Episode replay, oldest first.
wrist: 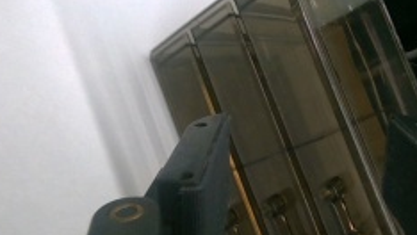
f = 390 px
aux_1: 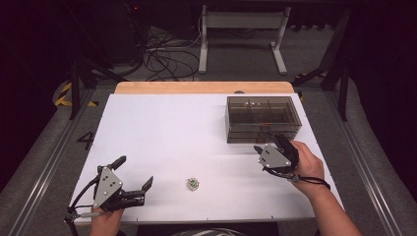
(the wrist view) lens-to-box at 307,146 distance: 18 centimeters
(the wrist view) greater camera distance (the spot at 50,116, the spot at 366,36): the spot at 366,36
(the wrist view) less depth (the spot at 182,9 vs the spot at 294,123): the spot at 294,123
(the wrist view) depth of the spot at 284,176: 19 centimeters
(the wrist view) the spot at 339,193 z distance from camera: 17 centimeters
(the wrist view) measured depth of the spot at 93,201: 19 centimeters
